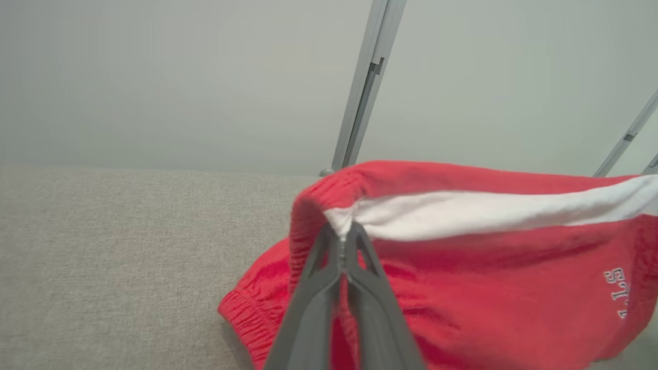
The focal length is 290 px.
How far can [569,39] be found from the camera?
0.721 meters

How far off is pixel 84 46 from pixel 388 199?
0.602m

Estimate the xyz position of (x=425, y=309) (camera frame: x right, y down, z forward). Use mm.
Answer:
(47, 60, 135)

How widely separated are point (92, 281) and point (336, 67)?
0.548 m

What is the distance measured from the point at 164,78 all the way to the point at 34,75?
0.191 meters

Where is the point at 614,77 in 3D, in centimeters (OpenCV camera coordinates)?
(84.9, -32.4, 81.7)

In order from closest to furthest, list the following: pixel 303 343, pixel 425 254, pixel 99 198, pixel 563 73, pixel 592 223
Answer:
pixel 303 343 → pixel 425 254 → pixel 592 223 → pixel 99 198 → pixel 563 73

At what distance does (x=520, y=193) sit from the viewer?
0.514ft

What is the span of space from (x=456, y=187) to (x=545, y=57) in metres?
0.843

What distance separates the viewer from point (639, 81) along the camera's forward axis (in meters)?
0.847

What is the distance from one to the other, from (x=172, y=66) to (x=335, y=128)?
329 millimetres

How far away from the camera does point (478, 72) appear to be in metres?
0.711

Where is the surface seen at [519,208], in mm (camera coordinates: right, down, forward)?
(102, 12, 149)

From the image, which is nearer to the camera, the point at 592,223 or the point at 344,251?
the point at 344,251

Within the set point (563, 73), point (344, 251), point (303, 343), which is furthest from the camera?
point (563, 73)

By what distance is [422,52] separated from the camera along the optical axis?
2.150 ft

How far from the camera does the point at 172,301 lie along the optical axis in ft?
0.639

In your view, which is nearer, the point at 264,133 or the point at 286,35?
the point at 286,35

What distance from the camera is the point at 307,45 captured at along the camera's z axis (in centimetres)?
58.5

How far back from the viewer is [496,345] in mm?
140

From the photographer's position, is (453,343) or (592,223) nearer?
(453,343)

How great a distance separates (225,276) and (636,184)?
1.035ft

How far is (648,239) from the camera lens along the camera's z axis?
0.209m
